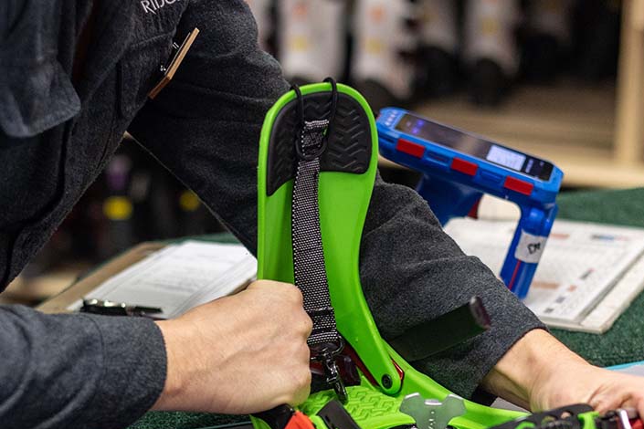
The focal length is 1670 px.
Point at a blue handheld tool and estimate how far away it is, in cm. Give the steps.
Pixel: (477, 178)
Endpoints: (382, 110), (546, 235)
Size in pixels = sqrt((546 - 382)^2 + (235 - 110)^2) = 206 px
Physical size ≈ 20.2 cm
Depth = focal length * physical size / size in pixels = 1670 * 20.2 / 206 = 163.8 cm
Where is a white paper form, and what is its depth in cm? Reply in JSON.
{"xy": [578, 266], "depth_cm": 178.1}
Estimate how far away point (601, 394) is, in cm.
123.7
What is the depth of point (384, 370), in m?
1.34
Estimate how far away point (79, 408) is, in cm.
115.6
